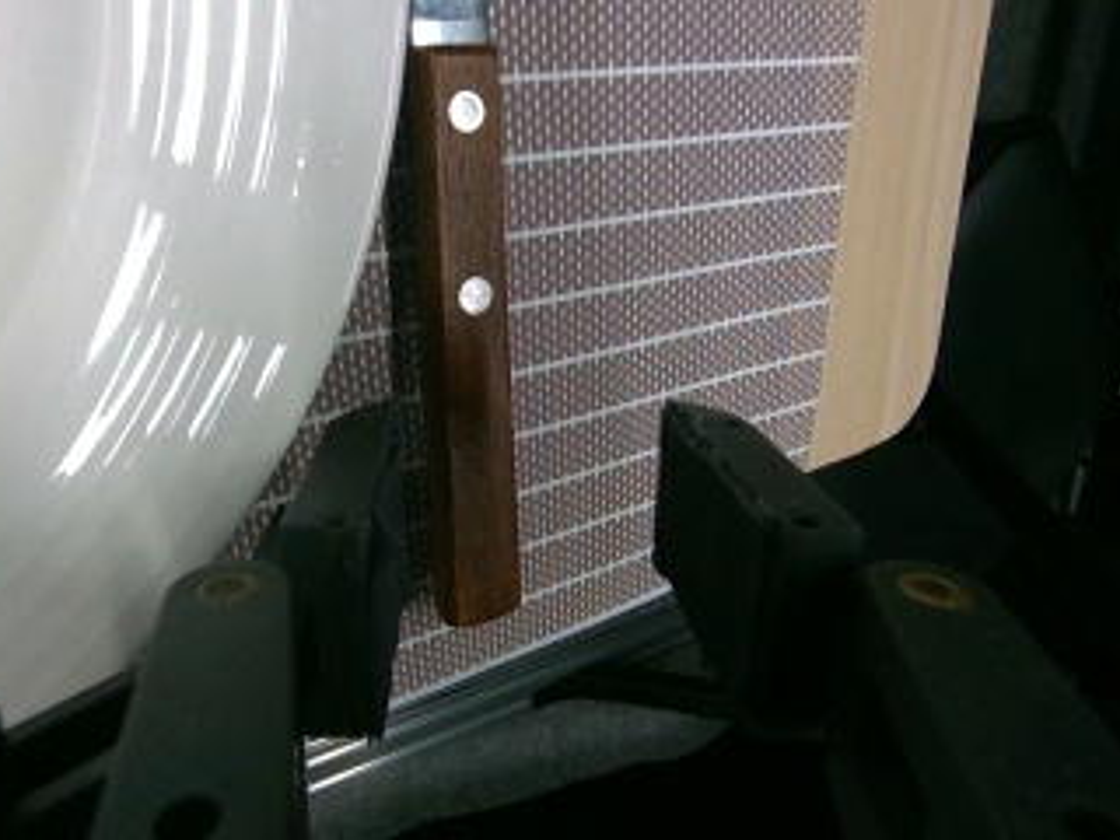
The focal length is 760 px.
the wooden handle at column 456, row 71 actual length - 9.5 cm
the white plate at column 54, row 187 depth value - 7.7 cm
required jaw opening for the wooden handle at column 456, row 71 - 1.3 cm
